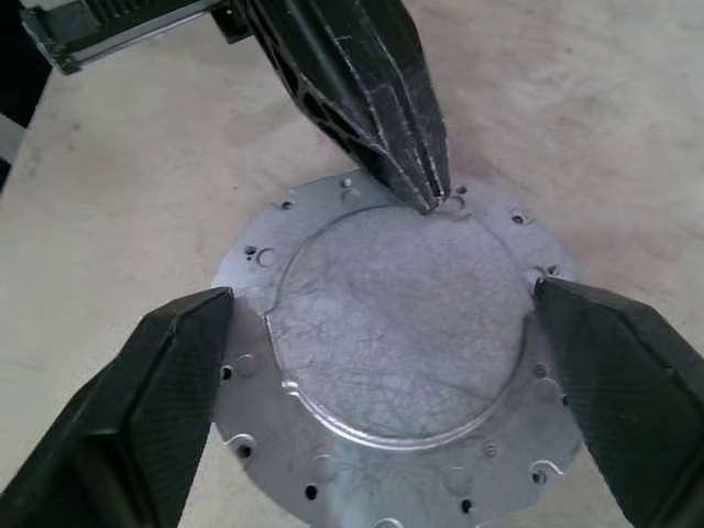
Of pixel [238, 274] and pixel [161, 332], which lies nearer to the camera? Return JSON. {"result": "pixel [161, 332]"}
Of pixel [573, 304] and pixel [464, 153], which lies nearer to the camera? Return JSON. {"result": "pixel [573, 304]"}
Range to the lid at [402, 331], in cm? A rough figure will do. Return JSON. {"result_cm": 10}
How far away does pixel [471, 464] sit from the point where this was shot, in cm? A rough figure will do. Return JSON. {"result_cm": 9}
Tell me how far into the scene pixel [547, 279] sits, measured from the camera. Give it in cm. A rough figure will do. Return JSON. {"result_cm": 10}
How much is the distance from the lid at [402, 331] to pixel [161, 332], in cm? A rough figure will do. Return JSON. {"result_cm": 5}
